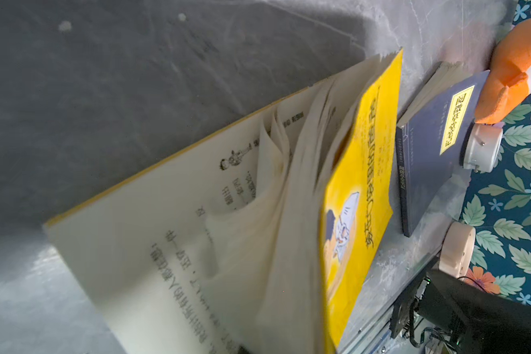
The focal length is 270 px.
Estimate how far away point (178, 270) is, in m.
0.118
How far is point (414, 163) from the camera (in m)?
0.319
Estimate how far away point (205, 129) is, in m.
0.130
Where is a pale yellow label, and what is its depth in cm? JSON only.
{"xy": [458, 107], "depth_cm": 32.2}
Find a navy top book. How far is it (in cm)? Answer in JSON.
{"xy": [437, 120], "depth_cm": 31.2}
